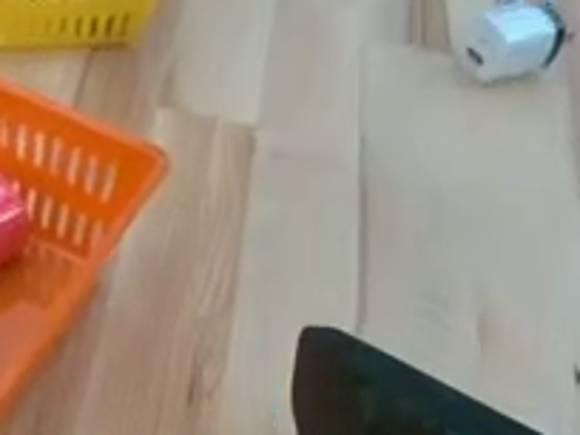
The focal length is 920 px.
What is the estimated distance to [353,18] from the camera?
1.577ft

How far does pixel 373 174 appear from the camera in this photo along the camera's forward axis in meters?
0.40

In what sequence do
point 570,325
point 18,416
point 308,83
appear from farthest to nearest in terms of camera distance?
point 308,83 → point 570,325 → point 18,416

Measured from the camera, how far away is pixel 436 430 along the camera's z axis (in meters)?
0.08

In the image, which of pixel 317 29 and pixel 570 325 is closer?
pixel 570 325

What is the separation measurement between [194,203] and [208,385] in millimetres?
84

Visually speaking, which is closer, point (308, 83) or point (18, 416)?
point (18, 416)

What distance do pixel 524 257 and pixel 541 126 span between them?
85 millimetres

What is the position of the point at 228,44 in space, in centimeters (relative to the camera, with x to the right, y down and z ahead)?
(-3.0, -8.2, 44.4)

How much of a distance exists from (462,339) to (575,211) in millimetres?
94

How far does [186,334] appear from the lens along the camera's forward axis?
0.32 meters

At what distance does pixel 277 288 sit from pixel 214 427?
65mm

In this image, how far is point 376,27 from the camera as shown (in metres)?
0.48

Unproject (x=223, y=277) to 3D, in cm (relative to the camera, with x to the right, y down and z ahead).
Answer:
(-2.6, 2.2, 34.5)

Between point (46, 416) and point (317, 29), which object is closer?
point (46, 416)

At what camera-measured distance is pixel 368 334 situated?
34.4cm

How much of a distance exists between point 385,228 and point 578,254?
76mm

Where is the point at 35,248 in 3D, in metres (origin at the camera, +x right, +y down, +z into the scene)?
(-0.093, 0.012, 0.329)

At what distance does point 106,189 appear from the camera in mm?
311

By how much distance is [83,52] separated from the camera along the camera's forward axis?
0.41 metres

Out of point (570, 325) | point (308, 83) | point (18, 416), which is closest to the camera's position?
point (18, 416)

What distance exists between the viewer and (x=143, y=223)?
1.162ft
